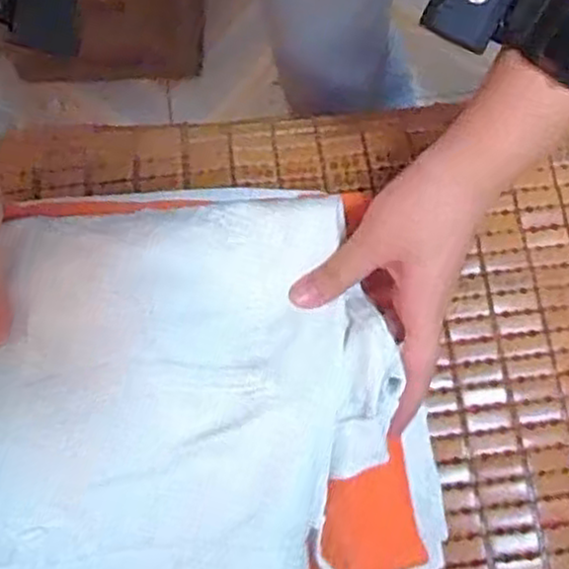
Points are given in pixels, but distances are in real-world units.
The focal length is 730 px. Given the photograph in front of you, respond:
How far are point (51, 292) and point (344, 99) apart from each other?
1.320 feet

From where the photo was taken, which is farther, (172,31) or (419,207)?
(172,31)

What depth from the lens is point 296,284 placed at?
0.39 m

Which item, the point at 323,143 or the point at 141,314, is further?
the point at 323,143

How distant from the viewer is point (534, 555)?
0.46 meters

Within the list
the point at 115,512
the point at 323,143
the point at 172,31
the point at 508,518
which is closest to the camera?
the point at 115,512

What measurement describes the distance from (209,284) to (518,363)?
8.47 inches

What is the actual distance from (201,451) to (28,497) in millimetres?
81

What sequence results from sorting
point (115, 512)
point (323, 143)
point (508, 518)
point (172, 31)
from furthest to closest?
1. point (172, 31)
2. point (323, 143)
3. point (508, 518)
4. point (115, 512)

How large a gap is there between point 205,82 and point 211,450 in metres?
0.86

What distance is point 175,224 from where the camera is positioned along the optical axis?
40.6cm

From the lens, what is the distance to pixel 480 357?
48.4 centimetres

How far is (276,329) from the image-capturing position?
383 mm

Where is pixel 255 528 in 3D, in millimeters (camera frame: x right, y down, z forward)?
(-13, 108, 353)

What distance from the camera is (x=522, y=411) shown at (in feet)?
1.56

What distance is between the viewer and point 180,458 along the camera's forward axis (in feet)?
1.19

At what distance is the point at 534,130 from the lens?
333mm

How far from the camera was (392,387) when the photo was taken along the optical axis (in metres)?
0.39

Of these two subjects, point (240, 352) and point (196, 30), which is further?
point (196, 30)

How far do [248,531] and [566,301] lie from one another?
264 millimetres

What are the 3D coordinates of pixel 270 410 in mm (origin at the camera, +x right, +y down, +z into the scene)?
(-6, 58, 362)

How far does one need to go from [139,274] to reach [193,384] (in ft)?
0.22

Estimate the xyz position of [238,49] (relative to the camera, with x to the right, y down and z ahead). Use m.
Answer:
(-0.074, -0.373, 1.125)
